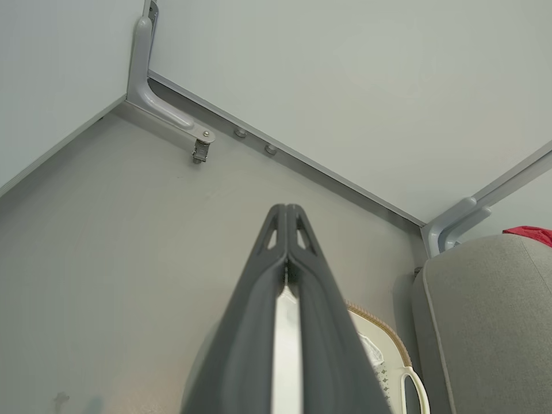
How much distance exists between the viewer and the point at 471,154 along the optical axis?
730 millimetres

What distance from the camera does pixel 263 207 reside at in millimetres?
744

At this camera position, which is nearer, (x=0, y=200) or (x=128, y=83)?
(x=0, y=200)

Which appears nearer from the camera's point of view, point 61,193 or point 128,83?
point 61,193

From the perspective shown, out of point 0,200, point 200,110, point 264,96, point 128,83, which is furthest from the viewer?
point 200,110

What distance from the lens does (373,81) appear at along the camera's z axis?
662 mm

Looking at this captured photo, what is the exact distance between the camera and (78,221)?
0.513m

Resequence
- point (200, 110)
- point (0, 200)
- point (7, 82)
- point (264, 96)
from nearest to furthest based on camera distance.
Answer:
point (7, 82) < point (0, 200) < point (264, 96) < point (200, 110)

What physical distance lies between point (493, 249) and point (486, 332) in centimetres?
17.9

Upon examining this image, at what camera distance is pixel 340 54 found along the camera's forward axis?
637 millimetres

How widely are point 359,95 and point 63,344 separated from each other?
76.5 cm

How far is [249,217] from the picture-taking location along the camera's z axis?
70.7cm

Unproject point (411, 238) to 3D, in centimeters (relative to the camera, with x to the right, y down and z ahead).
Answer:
(48.2, 11.3, 97.2)

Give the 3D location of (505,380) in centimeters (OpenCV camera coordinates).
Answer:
(37.8, 28.4, 42.0)

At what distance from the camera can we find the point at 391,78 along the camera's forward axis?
65.0 centimetres

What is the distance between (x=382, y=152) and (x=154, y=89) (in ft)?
2.184

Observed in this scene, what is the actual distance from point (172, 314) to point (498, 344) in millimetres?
577

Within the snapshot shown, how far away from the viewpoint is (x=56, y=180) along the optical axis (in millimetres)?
541

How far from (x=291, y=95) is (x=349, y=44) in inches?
6.86

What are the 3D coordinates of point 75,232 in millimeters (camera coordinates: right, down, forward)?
(-364, 46, 499)

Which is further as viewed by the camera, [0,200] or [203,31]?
[203,31]

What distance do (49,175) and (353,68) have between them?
0.686m

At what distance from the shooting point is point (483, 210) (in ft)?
2.745
